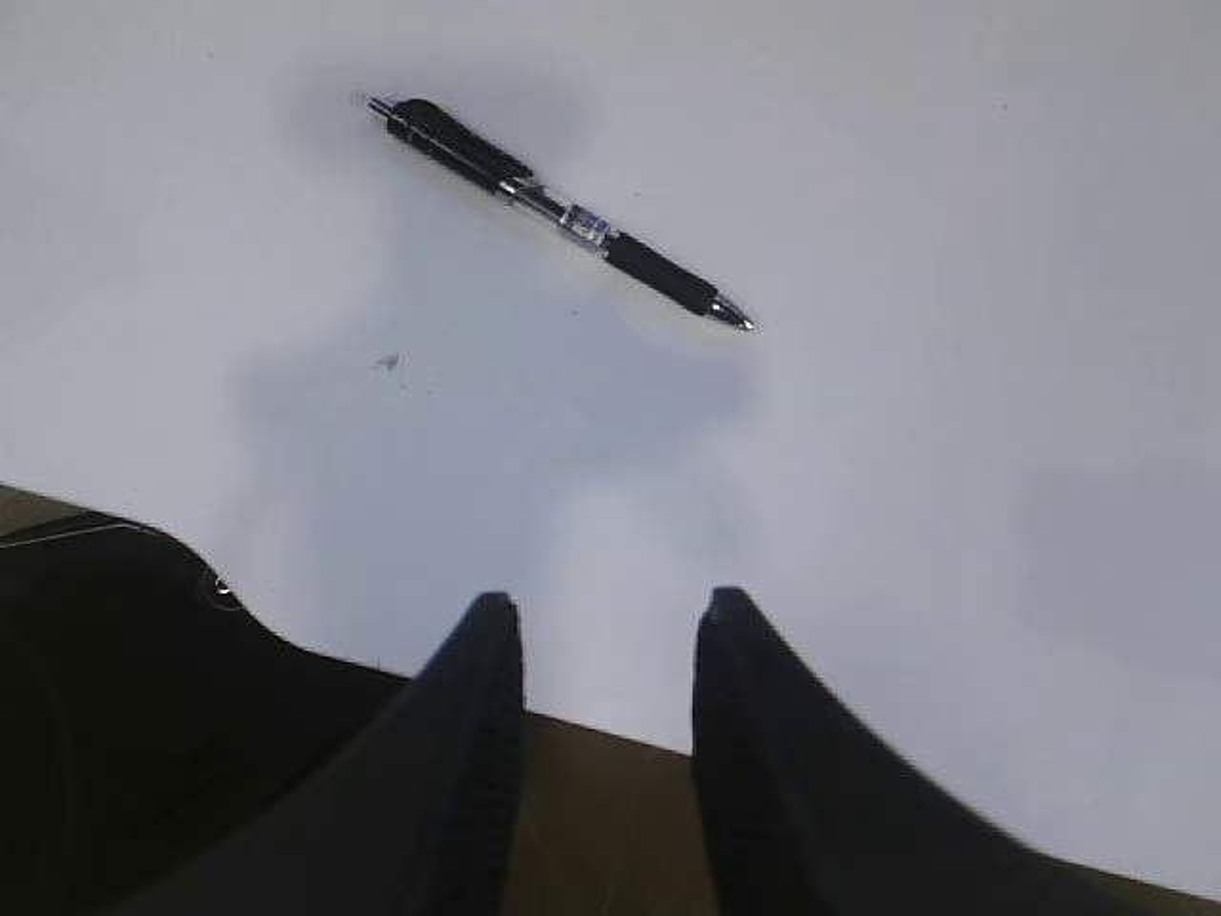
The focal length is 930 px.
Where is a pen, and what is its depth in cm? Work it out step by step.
Pixel: (416, 123)
Opposite edges: (380, 99), (753, 323)
Size in the image = sqrt((753 - 380)**2 + (323 - 99)**2) = 435 px
True size ~ 14.7 cm
Depth = focal length * true size / size in the image = 930 * 14.7 / 435 = 31.4 cm
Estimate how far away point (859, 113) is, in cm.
33.0
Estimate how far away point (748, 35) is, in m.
0.33
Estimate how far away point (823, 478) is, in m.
0.32
